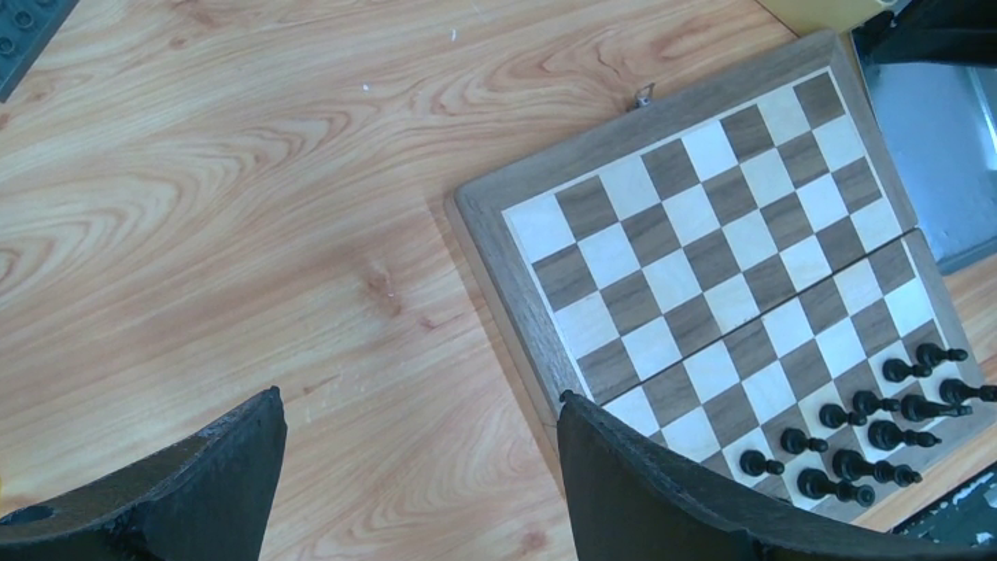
**Question:** From the tips of the fingers, how far forward along the approach axis is the board at pixel [712, 270]?
**Answer:** 17.2 cm

**Question:** The gripper needs to line up with the board at pixel [712, 270]; what side-to-side move does that take?
**Answer:** Right 17.2 cm

**Question:** Ignoring left-right and up-down, how far ahead of the fingers along the tool axis is the black pawn at pixel [816, 487]?
**Answer:** 7.3 cm

**Question:** The black pawn at pixel [816, 487]: left or right of the hand?
**Answer:** Right

